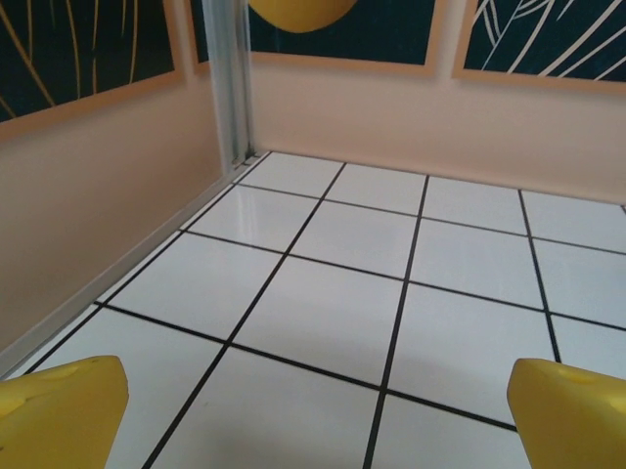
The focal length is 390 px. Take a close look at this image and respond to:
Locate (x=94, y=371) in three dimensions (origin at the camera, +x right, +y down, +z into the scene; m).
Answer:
(-0.046, 0.029, 0.082)

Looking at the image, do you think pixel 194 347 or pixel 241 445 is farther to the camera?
pixel 194 347

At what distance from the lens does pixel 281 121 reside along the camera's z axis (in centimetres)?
51.9

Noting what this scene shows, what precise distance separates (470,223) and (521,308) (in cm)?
11.3

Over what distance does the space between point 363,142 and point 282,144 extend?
0.114 meters

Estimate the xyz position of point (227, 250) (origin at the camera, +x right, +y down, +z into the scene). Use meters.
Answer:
(-0.071, 0.012, 0.329)

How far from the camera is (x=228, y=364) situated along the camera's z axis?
23.3 centimetres

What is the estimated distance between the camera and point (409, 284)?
296 millimetres

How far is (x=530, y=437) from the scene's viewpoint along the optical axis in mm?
87

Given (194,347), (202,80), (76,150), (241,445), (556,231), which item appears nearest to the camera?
(241,445)

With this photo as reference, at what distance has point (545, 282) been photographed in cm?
30.0

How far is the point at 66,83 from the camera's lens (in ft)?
0.970

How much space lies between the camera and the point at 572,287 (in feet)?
0.966

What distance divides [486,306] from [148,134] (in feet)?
1.115

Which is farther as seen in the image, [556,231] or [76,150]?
[556,231]

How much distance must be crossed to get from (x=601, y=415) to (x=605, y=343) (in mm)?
234

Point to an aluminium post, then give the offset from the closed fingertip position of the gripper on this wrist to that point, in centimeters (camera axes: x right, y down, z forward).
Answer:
[227,88], offset (-10.6, -21.9, 38.7)

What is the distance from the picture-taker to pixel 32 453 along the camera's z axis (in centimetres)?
6.5
